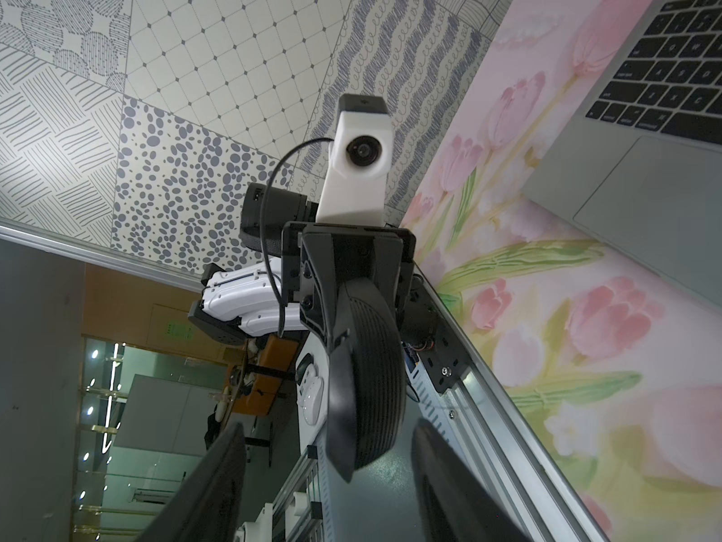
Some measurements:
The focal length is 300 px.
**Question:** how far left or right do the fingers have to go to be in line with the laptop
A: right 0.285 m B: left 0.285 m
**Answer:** A

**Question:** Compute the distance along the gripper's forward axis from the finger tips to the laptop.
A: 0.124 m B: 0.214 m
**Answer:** B

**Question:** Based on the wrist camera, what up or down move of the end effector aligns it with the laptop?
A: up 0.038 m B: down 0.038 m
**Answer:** A

